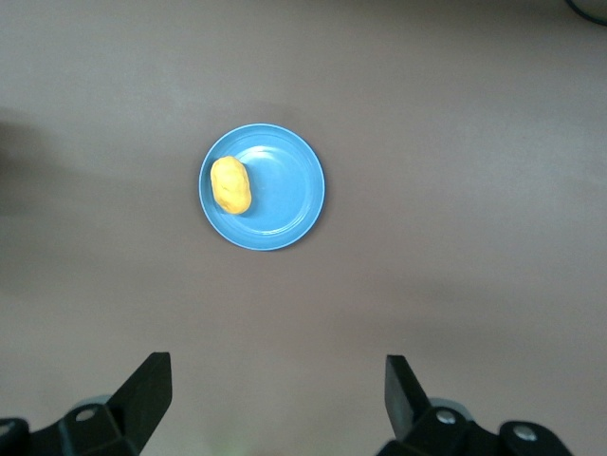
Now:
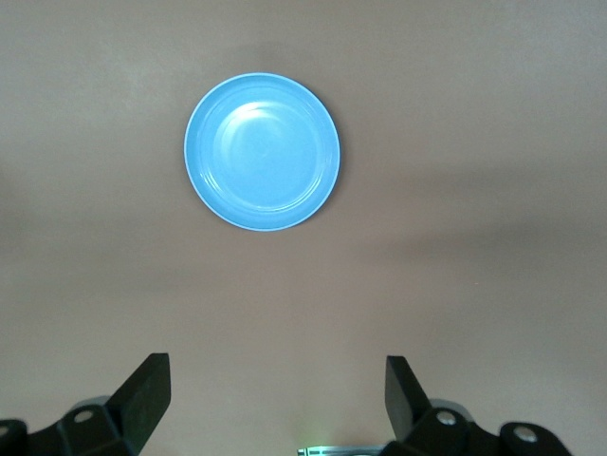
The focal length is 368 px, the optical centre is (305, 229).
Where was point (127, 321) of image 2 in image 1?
[98, 295]
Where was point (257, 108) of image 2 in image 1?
[268, 151]
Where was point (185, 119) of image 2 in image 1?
[209, 142]
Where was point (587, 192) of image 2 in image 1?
[501, 286]
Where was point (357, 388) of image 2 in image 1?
[283, 409]
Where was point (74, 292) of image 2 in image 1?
[61, 256]
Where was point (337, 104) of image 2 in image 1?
[330, 166]
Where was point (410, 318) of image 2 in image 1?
[344, 356]
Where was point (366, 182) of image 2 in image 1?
[337, 232]
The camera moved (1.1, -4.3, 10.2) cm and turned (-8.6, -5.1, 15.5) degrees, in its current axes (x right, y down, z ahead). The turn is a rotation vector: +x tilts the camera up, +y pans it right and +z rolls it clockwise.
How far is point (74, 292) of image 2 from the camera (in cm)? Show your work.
In image 1: (61, 256)
Lens distortion: small
Corrected for the turn = (61, 256) rotated by (8.6, 5.1, -15.5) degrees = (115, 257)
Disparity in x = 115 - 74 = 41 px
Pixels from centre = 115 - 305 = -190 px
Depth = (focal length * move right - pixels from centre * move ahead) / disparity = (368 * 1.1 - (-190) * 10.2) / 41 = (404.8 - (-1938)) / 41 = 2342.8 / 41 = 57.1 cm
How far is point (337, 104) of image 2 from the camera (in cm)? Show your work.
In image 1: (330, 166)
Lens distortion: small
Corrected for the turn = (330, 166) rotated by (8.6, 5.1, -15.5) degrees = (338, 98)
Disparity in y = 98 - 104 = -6 px, too small to triangulate
Depth ≈ 46.6 cm
